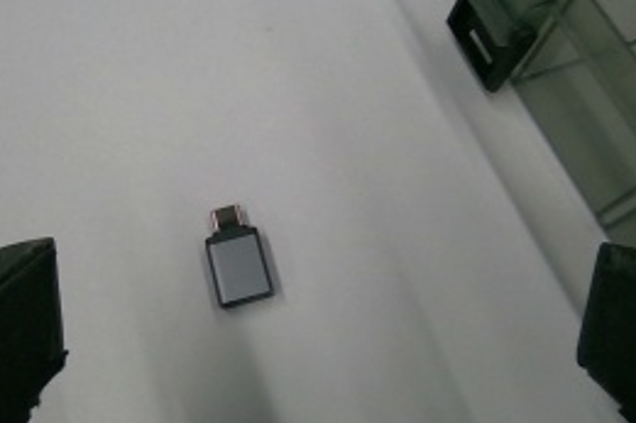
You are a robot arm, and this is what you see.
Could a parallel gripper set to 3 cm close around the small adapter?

yes

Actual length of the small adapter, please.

2.7 cm

